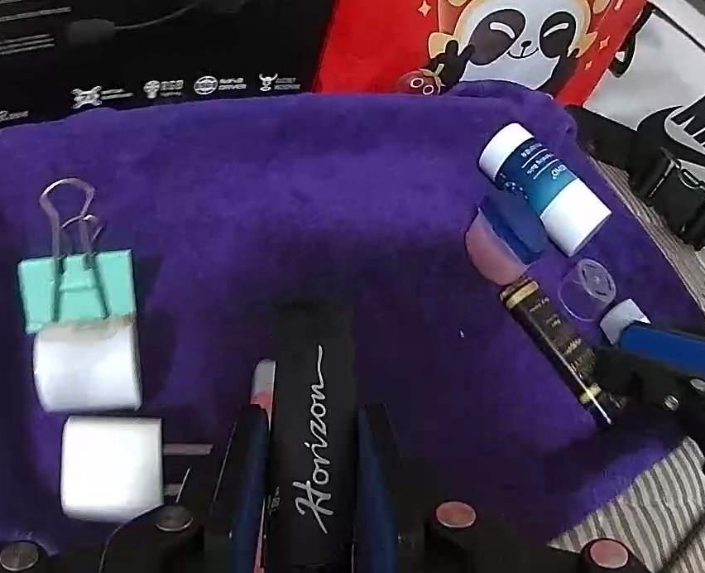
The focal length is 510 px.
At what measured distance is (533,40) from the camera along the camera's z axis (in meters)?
0.278

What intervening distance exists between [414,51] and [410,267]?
0.404 ft

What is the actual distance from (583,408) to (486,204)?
10.4 cm

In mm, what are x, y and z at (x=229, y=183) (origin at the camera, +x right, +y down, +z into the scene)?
(-55, -47, 221)

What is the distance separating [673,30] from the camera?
11.81 inches

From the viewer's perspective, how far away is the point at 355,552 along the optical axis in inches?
4.13

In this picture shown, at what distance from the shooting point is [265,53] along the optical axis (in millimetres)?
245

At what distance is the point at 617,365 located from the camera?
0.186 meters

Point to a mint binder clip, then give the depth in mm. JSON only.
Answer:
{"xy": [76, 286], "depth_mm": 158}

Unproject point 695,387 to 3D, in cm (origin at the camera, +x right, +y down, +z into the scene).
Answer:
(12.7, 3.6, 15.3)

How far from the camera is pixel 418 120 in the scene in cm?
25.9

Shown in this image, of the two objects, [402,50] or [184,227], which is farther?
[402,50]

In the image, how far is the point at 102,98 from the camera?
221mm

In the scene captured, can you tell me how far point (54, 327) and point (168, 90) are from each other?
152 millimetres

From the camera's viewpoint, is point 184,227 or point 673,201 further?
point 673,201

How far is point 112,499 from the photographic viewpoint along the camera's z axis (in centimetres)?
11.7

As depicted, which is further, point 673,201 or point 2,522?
point 673,201

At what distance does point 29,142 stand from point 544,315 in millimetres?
236
